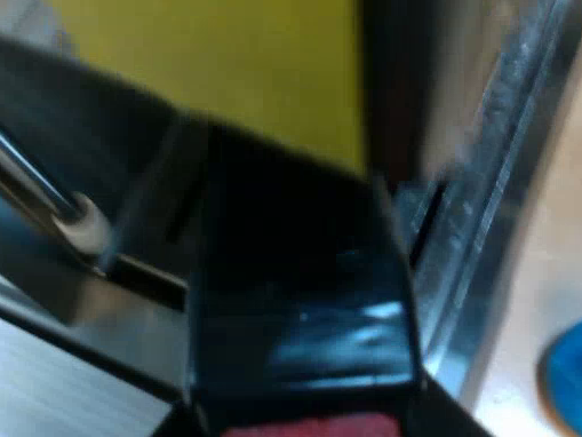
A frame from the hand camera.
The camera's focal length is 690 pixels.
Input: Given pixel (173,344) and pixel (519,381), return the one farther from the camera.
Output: pixel (519,381)
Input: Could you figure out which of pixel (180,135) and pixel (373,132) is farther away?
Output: pixel (180,135)
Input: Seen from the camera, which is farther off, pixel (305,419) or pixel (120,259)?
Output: pixel (120,259)
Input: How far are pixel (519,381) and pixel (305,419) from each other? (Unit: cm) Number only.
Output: 21.8
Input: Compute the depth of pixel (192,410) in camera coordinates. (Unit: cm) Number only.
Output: 7.5
